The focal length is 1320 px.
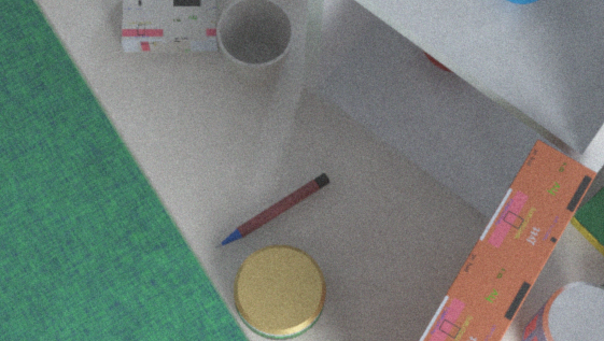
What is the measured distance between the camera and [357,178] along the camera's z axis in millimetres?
1279

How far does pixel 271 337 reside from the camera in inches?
47.69

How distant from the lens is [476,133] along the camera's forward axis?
1278mm

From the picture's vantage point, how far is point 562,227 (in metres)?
0.963

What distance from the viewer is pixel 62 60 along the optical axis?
7.525 feet

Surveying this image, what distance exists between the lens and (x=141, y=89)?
1.303 metres

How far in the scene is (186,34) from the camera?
1.289 meters

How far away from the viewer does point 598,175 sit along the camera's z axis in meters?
1.284

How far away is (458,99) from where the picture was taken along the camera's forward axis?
1.288 meters
